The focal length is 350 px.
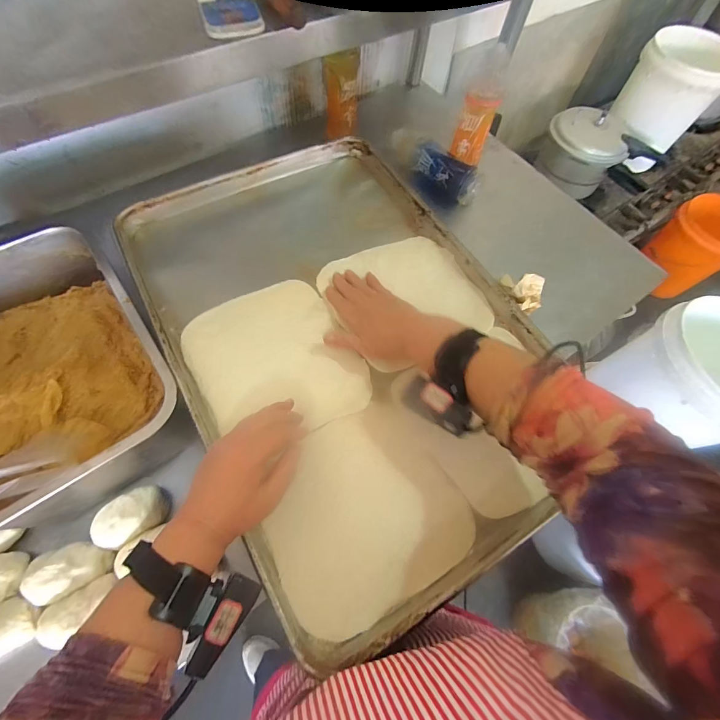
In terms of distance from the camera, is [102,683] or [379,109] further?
[379,109]

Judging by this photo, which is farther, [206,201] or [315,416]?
[206,201]

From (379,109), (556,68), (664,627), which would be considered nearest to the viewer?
(664,627)

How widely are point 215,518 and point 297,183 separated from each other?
49.4 cm

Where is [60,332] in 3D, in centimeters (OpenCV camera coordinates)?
(-41.2, -3.8, 48.3)

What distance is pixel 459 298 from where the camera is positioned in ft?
1.53

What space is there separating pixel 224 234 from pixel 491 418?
460 mm

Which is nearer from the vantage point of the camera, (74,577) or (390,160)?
(74,577)

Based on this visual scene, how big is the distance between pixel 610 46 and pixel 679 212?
713 mm

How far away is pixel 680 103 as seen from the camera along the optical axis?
1.16m

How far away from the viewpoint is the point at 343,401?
409mm

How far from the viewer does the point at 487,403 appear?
30.8cm

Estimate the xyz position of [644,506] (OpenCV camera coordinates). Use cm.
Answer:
(16.7, 8.6, 20.6)

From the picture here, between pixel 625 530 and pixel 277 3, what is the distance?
24.88 inches

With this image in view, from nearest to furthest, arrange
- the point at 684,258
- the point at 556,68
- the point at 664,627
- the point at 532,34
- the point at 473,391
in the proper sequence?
the point at 664,627 < the point at 473,391 < the point at 532,34 < the point at 556,68 < the point at 684,258

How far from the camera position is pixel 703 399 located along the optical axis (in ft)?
2.24

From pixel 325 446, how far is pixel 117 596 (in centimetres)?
20.6

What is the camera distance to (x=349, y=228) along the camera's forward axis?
21.79 inches

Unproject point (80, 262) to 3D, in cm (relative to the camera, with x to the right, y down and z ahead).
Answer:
(-42.4, -14.8, 53.2)

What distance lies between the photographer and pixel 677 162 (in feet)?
4.78

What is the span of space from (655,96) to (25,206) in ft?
5.95

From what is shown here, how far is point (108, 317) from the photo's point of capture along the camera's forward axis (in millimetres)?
503

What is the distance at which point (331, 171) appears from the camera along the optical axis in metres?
0.57
